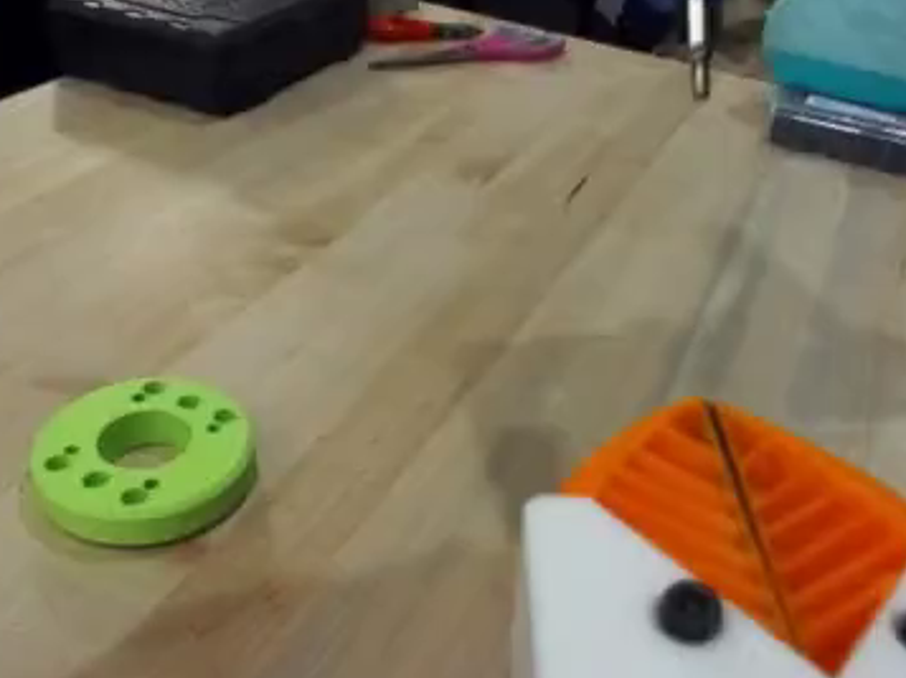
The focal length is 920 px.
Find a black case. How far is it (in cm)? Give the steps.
Location: (206, 26)
Opposite edges: (48, 1), (347, 55)
Apparent size = sqrt((347 - 48)**2 + (55 - 1)**2) = 304 px
Real size ~ 24.1 cm
Depth = focal length * real size / apparent size = 920 * 24.1 / 304 = 72.9 cm
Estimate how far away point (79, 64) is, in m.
0.73
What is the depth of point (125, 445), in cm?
40.3
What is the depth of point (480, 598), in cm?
36.3
